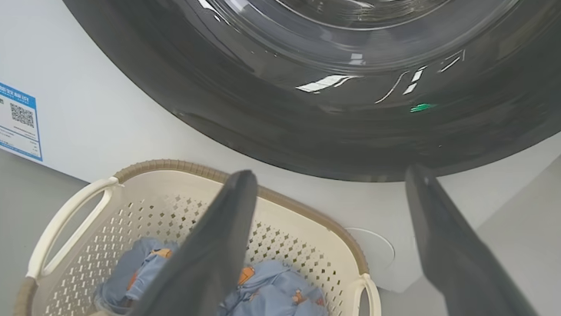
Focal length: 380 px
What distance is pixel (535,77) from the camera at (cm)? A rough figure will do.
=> Maybe 26 centimetres.
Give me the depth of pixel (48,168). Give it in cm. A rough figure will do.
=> Looks like 55 centimetres.
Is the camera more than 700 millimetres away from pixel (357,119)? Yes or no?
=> no
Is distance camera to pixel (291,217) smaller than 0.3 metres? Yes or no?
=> no
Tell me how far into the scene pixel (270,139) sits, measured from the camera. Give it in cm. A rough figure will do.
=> I'd estimate 36 centimetres.
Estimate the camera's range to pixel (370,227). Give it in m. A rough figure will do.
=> Estimated at 0.47 metres.
